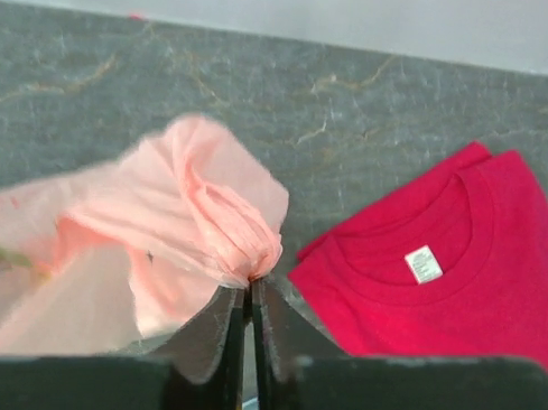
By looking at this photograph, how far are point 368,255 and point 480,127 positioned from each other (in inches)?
7.66

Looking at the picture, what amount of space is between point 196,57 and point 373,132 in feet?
0.764

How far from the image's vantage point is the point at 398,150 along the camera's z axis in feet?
1.604

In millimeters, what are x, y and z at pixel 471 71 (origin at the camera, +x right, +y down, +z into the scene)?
(224, -152, 509)

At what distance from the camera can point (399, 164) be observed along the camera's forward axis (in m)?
0.485

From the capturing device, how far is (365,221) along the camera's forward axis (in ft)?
1.513

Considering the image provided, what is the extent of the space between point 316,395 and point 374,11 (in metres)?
0.501

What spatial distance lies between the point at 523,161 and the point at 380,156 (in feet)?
0.465

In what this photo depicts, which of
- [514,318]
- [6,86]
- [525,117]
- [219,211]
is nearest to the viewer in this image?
[219,211]

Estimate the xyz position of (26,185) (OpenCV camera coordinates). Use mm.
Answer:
(-288, -23, 495)

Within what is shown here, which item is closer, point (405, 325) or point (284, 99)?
point (405, 325)

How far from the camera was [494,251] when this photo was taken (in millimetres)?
432

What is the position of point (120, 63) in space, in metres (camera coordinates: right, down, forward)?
(-0.193, -0.178, 0.543)

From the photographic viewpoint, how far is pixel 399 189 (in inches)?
18.35

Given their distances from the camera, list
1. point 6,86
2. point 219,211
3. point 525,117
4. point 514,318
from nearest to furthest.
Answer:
point 219,211 < point 514,318 < point 525,117 < point 6,86

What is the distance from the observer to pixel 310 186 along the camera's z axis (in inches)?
19.09

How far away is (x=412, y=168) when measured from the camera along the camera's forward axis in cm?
48.2

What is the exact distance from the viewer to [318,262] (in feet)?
1.424

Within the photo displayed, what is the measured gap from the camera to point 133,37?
55.2 cm

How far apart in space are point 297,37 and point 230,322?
49.7 centimetres

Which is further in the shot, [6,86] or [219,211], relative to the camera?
[6,86]

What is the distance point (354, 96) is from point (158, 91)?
234 mm

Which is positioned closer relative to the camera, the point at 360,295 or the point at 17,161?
the point at 360,295
